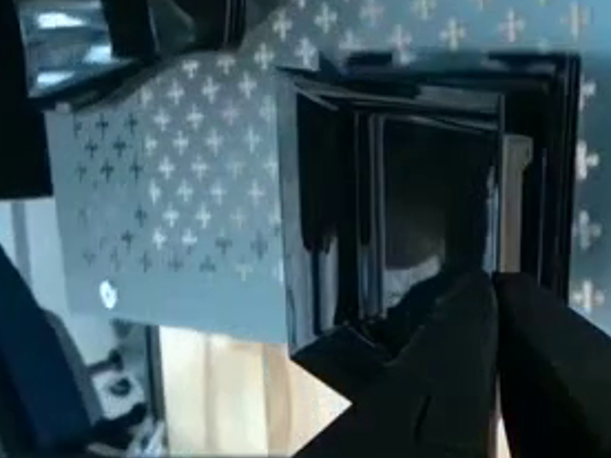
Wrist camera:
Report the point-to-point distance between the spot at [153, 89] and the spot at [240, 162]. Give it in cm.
4.4 centimeters

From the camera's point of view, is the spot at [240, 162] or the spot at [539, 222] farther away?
the spot at [240, 162]

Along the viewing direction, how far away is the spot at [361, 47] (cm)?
18.9 centimeters

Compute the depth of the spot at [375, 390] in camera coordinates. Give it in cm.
7.0 centimeters

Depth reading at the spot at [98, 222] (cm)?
27.6 centimeters

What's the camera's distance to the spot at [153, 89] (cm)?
24.6 centimeters

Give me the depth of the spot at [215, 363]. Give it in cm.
48.9 centimeters

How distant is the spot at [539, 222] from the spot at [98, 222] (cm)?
17.9 centimeters

